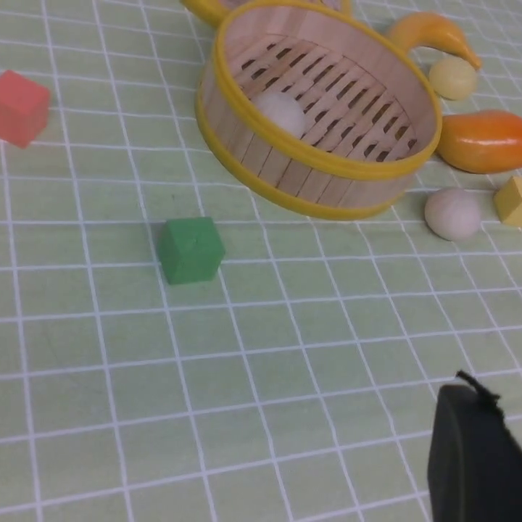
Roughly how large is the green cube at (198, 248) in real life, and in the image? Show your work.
Physical size ≈ 5.1 cm
Edges: (157, 254), (223, 245)
Apparent size = √((223 − 157)² + (254 − 245)²) = 67 px
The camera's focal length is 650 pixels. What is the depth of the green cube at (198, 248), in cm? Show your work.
Distance from the camera = focal length × physical size ÷ apparent size = 650 × 5.1 ÷ 67 = 49.5 cm
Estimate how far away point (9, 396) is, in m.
0.404
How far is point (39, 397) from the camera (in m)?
0.410
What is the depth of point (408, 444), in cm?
49.0
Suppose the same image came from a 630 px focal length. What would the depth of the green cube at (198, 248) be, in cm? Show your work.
Distance from the camera = focal length × physical size ÷ apparent size = 630 × 5.1 ÷ 67 = 48.0 cm
